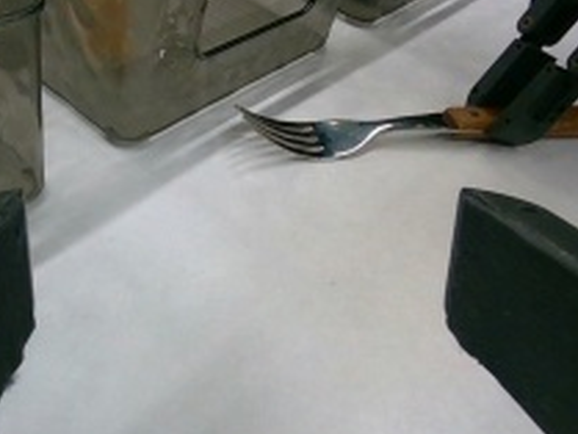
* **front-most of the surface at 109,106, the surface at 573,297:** The surface at 573,297.
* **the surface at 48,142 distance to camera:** 22.9 centimeters.
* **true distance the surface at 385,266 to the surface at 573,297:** 14.9 centimeters.
